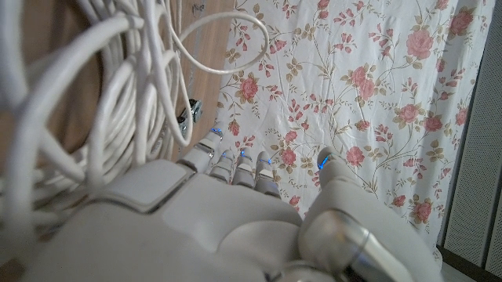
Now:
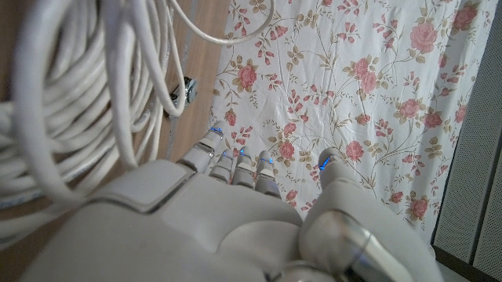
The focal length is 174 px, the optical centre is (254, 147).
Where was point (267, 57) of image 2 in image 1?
[267, 70]
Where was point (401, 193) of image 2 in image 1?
[403, 196]
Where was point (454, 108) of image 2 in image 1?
[454, 111]
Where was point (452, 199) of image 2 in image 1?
[461, 200]
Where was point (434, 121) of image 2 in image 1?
[435, 125]
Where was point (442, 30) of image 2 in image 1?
[438, 37]
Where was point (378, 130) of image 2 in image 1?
[378, 135]
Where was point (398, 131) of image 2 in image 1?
[397, 136]
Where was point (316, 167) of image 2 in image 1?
[317, 173]
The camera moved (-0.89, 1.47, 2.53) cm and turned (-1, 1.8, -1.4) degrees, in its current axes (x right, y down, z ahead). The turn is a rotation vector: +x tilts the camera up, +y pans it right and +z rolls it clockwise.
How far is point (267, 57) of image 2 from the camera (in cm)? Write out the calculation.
Match in image 1: (267, 70)
Lens distortion: small, but non-square pixels can throw off triangulation
Depth ~ 52.3 cm
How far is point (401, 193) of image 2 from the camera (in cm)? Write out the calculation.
Match in image 1: (403, 196)
Lens distortion: small
Without the rotation = (403, 196) rotated by (1, -1.8, 1.4) degrees = (392, 195)
Disparity in x = 392 - 401 = -9 px, too small to triangulate
Depth ~ 60.0 cm
